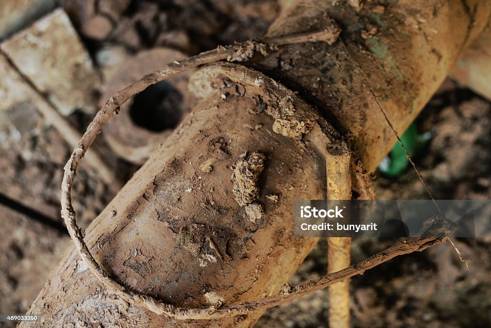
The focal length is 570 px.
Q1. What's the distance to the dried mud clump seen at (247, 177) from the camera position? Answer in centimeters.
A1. around 67.4 cm

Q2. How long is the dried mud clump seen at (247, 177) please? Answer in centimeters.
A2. around 6.5 cm

